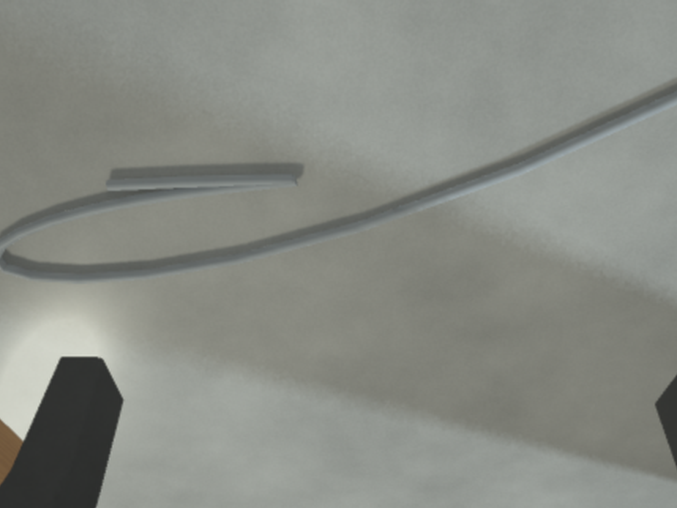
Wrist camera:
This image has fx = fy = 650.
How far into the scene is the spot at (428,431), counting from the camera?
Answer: Roughly 274 mm.
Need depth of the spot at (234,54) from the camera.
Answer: Roughly 178 mm.
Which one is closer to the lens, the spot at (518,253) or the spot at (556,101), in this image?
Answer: The spot at (556,101).
